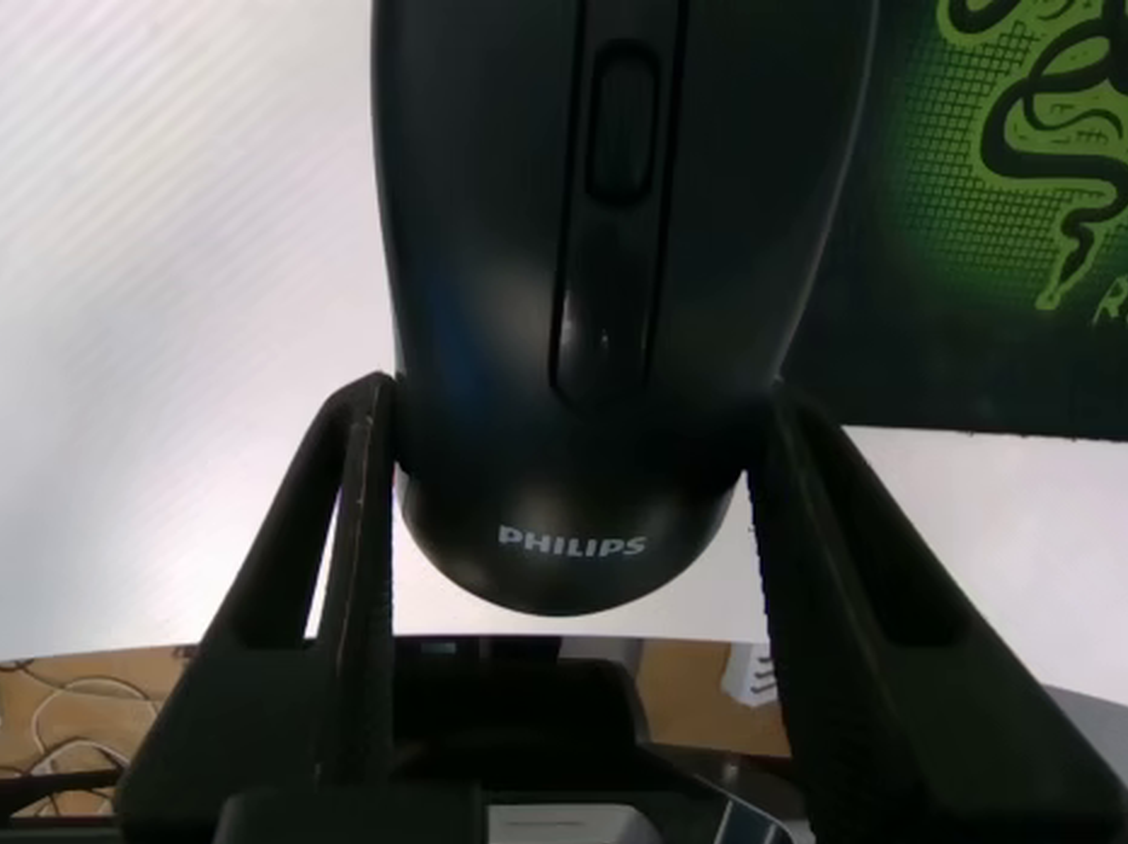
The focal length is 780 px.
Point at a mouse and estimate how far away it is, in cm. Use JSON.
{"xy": [618, 134], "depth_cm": 8.3}
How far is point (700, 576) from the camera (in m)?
0.339
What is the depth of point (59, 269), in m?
0.241
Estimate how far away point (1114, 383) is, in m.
0.317
